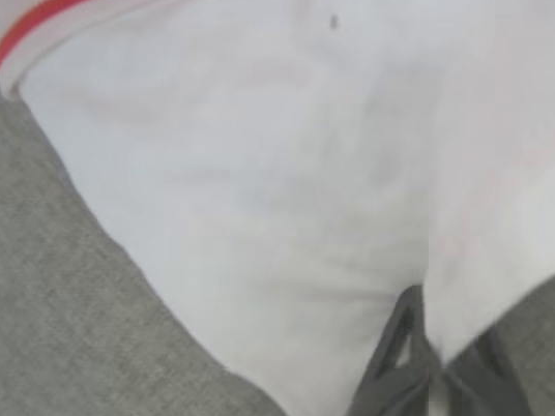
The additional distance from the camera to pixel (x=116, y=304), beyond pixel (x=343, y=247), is 2.6 centimetres.
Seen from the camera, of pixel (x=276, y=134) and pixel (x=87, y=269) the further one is pixel (x=87, y=269).
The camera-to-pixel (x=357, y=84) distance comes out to 9.2 centimetres.
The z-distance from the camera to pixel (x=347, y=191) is 9.3 centimetres.
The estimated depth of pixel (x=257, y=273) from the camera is 10.1 centimetres.
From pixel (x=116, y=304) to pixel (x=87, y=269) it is 1.0 centimetres.
